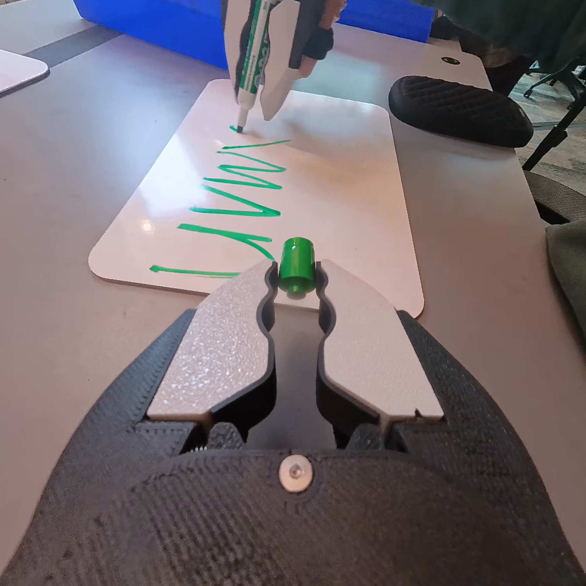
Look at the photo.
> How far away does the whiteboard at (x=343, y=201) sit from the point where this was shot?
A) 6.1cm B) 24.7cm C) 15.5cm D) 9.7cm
B
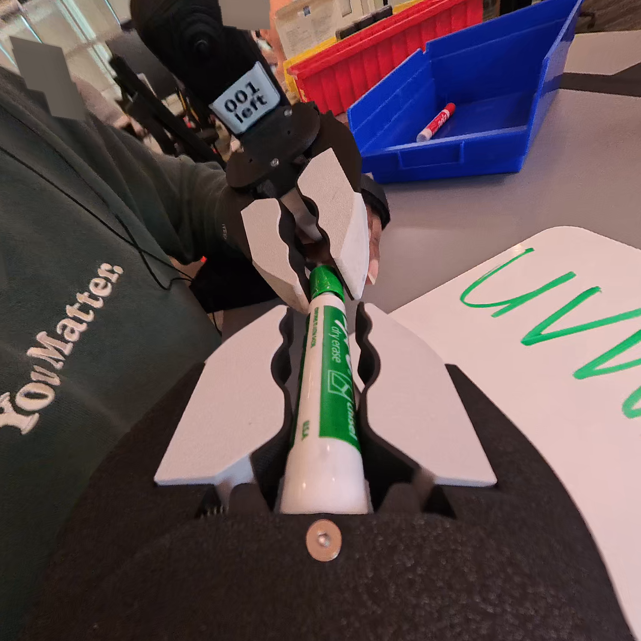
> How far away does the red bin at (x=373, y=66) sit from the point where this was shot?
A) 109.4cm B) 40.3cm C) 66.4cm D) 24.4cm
C
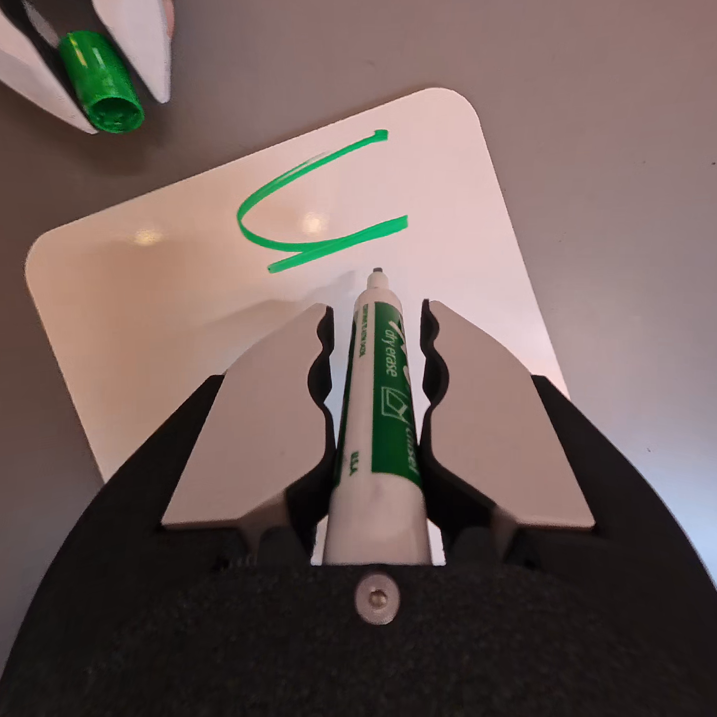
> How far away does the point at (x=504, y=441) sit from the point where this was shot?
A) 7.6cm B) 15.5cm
A
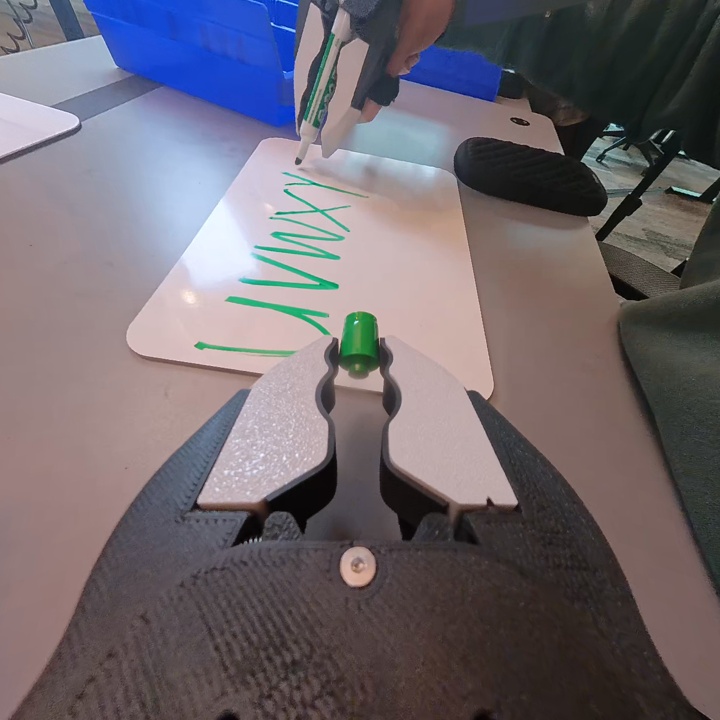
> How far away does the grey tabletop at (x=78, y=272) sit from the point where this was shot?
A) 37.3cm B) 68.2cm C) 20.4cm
C
